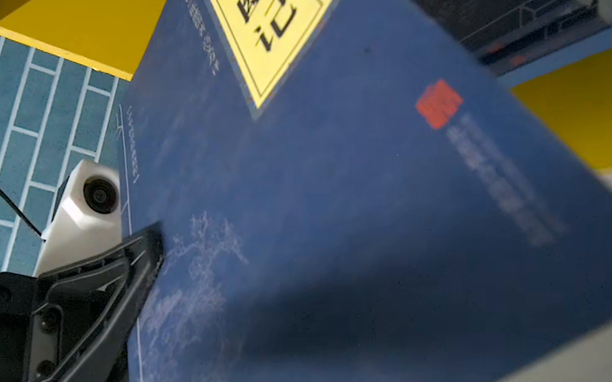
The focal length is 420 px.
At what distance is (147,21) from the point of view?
28.3 centimetres

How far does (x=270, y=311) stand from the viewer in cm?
9.8

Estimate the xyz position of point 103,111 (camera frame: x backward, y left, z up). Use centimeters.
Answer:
(-58.6, 30.2, 11.1)

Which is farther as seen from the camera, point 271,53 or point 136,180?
point 136,180

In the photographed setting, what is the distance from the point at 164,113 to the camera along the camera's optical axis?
17.7 centimetres

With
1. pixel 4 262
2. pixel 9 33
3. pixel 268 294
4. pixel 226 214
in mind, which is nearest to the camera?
pixel 268 294

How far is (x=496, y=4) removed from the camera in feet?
0.719

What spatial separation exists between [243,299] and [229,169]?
0.039m

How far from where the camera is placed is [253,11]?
136 mm

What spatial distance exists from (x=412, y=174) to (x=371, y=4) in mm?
37

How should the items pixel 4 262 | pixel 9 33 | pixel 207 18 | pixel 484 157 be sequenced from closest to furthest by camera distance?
pixel 484 157, pixel 207 18, pixel 9 33, pixel 4 262

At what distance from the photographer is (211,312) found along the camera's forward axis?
0.115 metres

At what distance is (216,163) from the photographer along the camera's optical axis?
0.134 metres

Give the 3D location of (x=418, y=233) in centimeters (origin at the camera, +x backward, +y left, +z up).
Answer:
(-7.5, -1.8, -0.7)

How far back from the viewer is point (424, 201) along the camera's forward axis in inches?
2.97

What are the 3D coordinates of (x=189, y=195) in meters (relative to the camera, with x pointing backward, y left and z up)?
(-0.144, 0.042, -0.002)

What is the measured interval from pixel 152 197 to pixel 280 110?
0.078 meters

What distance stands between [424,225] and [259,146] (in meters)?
0.057

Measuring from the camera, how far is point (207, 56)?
15.8cm

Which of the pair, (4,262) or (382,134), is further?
(4,262)

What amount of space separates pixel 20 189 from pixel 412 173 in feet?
1.947

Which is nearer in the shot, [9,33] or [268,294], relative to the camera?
[268,294]

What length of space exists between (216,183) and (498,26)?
0.153m
